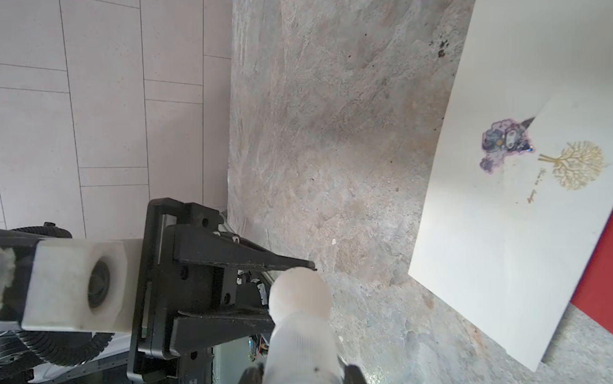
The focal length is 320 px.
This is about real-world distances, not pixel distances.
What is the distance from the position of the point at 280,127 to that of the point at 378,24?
221 millimetres

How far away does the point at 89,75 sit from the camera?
0.616 meters

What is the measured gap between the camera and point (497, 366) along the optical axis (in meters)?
0.224

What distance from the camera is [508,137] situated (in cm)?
21.0

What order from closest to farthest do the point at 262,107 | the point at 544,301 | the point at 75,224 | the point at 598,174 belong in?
1. the point at 598,174
2. the point at 544,301
3. the point at 262,107
4. the point at 75,224

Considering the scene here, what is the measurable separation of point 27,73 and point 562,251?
79.9cm

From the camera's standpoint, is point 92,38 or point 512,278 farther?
point 92,38

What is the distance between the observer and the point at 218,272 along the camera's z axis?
8.60 inches

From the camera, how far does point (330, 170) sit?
0.385 metres

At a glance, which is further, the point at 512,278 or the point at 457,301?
the point at 457,301

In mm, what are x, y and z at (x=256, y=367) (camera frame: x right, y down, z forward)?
(-15, 47, 88)

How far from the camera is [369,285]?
1.097 ft

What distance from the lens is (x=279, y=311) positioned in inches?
4.55

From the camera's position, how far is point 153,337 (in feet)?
0.562

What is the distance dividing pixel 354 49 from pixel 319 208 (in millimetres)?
178

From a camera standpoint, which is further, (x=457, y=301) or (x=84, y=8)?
(x=84, y=8)

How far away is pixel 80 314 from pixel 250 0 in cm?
57.8

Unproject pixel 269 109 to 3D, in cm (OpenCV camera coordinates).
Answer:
(-6.4, -12.5, 52.3)

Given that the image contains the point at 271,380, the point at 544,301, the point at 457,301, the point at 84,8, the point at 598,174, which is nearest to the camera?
the point at 271,380

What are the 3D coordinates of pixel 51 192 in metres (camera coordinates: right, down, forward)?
(-0.526, 0.001, 0.631)

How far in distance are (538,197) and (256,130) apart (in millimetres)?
459

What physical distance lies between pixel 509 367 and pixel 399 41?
9.94 inches

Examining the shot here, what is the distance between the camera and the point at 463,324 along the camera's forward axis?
0.802 ft
